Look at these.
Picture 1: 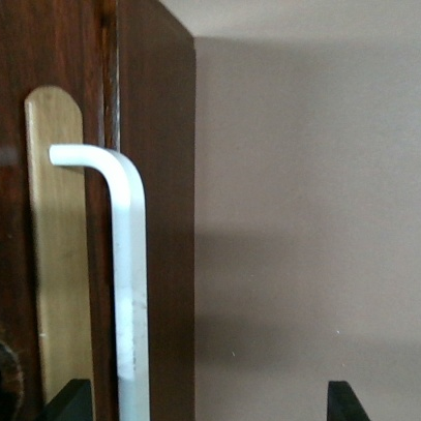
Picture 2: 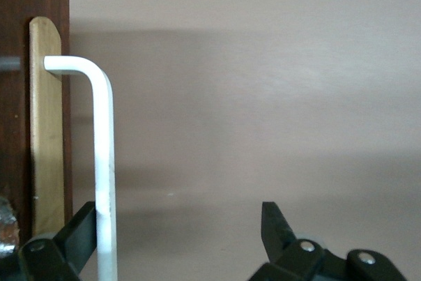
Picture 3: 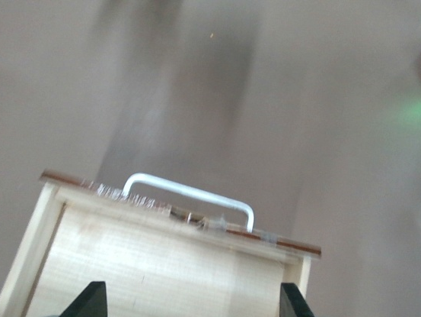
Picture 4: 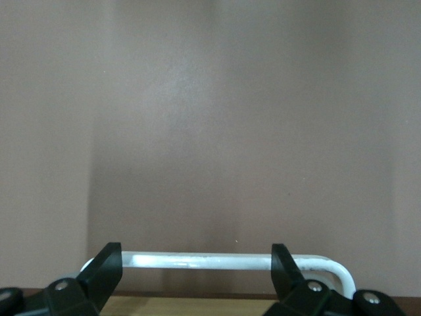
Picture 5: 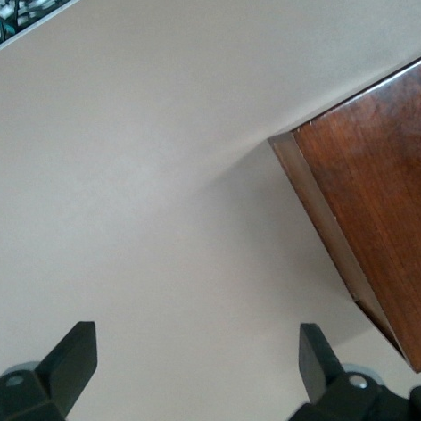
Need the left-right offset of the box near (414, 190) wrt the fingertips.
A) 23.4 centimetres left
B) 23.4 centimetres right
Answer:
B) 23.4 centimetres right
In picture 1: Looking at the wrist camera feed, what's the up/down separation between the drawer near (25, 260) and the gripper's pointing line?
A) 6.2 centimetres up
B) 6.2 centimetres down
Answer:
A) 6.2 centimetres up
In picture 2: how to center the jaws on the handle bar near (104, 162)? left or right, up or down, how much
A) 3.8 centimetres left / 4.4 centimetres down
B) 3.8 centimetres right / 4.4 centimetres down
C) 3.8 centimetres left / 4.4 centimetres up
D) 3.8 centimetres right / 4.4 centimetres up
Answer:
C) 3.8 centimetres left / 4.4 centimetres up
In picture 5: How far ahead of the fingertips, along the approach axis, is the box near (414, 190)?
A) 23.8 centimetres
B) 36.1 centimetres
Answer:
A) 23.8 centimetres
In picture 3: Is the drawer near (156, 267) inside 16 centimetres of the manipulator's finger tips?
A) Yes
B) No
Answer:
B) No
